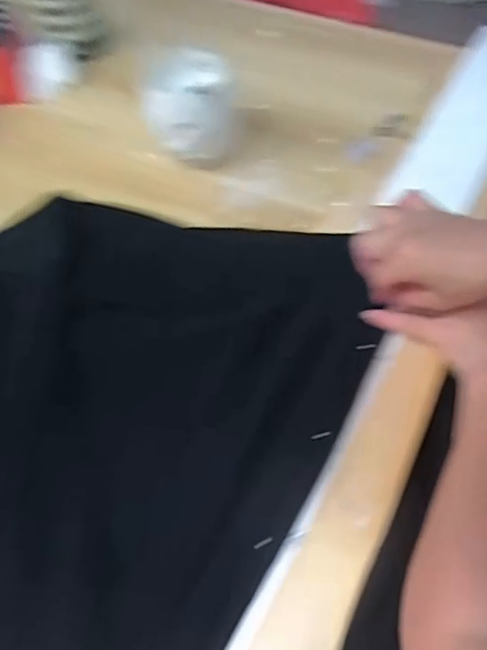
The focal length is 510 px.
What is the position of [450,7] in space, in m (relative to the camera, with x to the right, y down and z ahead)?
(0.766, -1.142, 1.967)

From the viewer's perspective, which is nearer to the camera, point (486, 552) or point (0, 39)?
point (486, 552)

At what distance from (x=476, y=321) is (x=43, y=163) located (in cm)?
47.1

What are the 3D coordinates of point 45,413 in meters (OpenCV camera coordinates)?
(-0.147, 0.070, 0.397)

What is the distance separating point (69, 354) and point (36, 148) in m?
0.298

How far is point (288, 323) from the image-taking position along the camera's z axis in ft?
1.405

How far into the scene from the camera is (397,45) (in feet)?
2.097

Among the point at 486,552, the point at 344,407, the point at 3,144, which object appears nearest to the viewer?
the point at 486,552

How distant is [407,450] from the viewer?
36.9 cm

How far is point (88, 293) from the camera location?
1.459 feet

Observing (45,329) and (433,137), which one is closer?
(45,329)

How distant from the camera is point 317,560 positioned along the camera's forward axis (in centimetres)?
33.2

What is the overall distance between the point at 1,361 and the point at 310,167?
35.1 centimetres

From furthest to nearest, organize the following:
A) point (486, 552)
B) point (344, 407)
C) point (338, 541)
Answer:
point (344, 407)
point (338, 541)
point (486, 552)

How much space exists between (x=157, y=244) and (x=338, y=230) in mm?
169

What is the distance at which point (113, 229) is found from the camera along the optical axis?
490mm

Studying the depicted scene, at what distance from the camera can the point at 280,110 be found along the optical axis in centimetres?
61.2

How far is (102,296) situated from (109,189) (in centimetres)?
16.6

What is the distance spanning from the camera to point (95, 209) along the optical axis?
1.719 ft

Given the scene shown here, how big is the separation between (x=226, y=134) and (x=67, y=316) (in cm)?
27.2

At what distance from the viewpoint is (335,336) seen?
42.0cm

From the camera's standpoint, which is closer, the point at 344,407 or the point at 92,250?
the point at 344,407

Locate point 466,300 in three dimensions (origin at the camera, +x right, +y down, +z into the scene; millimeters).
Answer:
(162, -16, 361)
